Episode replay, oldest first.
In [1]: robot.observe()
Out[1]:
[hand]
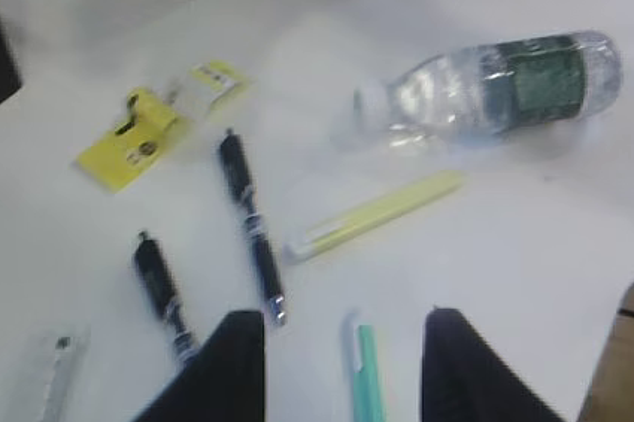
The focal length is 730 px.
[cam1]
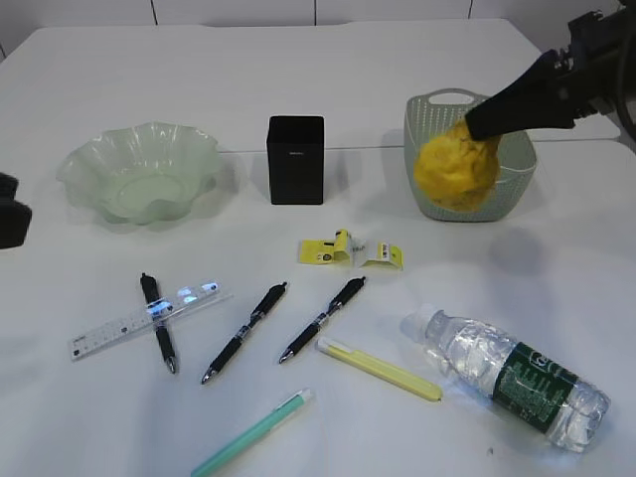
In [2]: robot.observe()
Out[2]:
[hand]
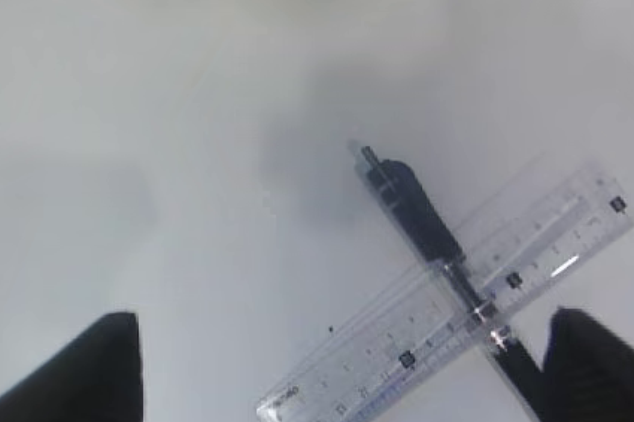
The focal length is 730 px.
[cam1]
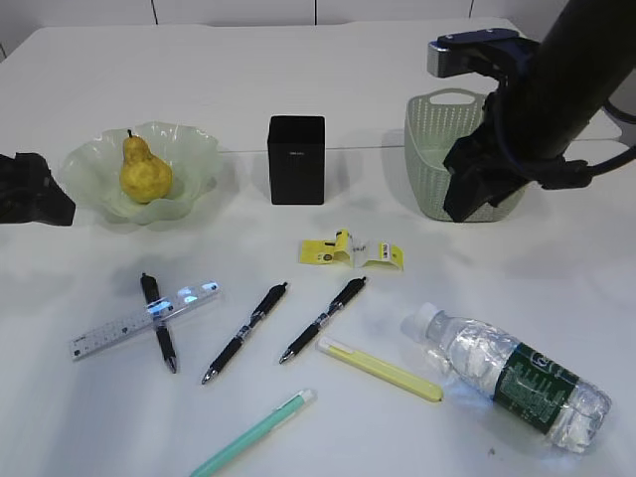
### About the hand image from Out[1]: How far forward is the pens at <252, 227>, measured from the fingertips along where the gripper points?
12 inches

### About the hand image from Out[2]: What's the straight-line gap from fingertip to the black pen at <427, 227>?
7 inches

